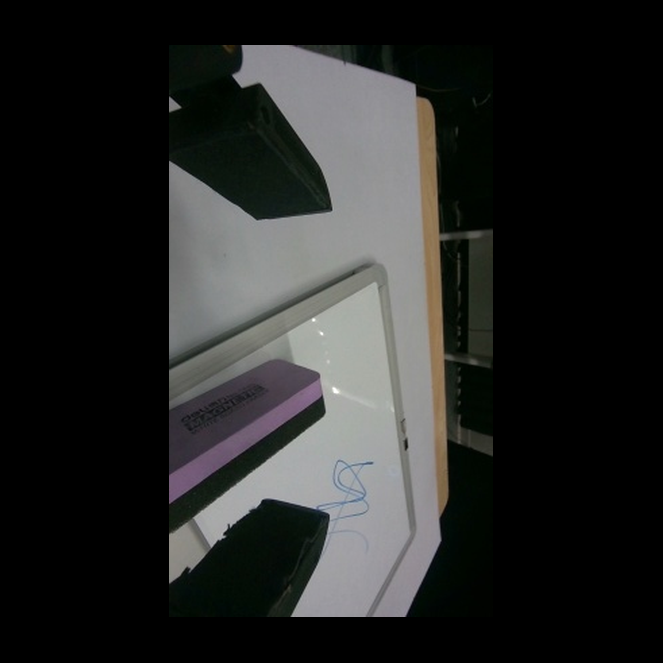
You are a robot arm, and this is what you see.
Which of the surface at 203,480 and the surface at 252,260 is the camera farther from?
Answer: The surface at 252,260
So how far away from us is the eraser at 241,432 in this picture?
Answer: 14.6 centimetres
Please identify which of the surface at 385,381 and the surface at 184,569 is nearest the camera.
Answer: The surface at 184,569
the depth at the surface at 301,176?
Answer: 7.0 centimetres
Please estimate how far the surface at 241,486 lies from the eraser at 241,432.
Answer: 9.4 centimetres
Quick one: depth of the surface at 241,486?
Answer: 21.3 centimetres
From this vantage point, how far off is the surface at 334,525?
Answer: 30.4 centimetres
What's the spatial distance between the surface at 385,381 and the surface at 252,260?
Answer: 21.3 centimetres
